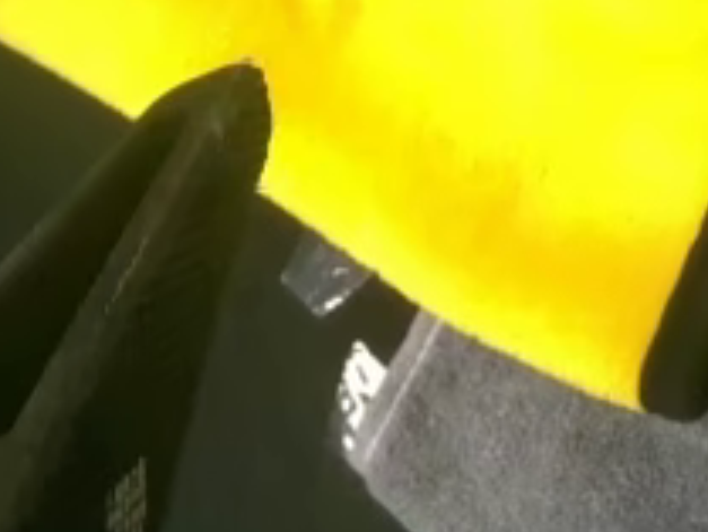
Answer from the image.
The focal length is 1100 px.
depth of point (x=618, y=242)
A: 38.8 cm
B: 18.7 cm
B
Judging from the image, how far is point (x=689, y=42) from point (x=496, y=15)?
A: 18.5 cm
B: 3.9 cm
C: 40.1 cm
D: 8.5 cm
B
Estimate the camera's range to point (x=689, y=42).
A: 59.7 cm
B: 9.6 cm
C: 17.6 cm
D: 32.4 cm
C
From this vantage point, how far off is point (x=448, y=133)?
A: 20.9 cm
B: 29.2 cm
A
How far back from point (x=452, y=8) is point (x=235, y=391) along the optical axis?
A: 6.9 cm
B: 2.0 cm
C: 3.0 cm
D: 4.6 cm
A
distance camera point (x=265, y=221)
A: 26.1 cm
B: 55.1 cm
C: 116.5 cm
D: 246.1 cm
A
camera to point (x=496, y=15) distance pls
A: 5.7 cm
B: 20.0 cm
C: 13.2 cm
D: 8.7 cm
B
